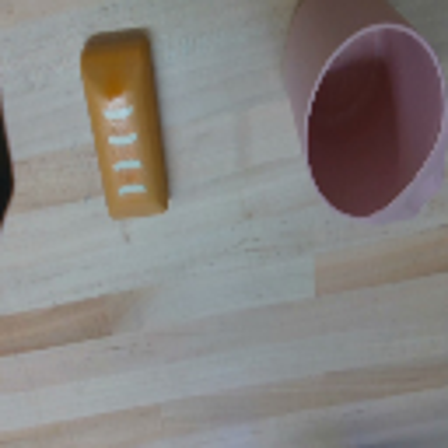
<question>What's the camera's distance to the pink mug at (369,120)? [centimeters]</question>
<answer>31.3 centimeters.</answer>
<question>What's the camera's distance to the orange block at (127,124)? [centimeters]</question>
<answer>30.2 centimeters.</answer>
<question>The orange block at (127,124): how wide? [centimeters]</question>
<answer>4.6 centimeters.</answer>
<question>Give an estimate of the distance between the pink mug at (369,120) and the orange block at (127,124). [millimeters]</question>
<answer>172 millimeters.</answer>
